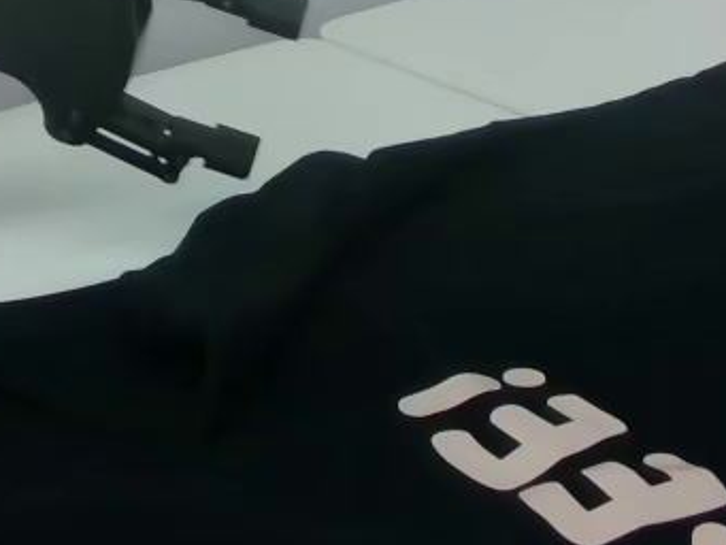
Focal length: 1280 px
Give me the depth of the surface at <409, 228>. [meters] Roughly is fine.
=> Roughly 0.54 m.
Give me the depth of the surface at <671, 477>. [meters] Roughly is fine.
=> Roughly 0.38 m.
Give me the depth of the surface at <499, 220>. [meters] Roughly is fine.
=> Roughly 0.54 m.
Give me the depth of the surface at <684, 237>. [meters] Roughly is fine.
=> Roughly 0.52 m.
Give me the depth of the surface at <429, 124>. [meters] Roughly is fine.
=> Roughly 0.66 m.
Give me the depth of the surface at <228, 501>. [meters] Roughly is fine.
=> Roughly 0.38 m.
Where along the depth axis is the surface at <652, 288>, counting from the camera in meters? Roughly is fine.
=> I'd say 0.48 m.
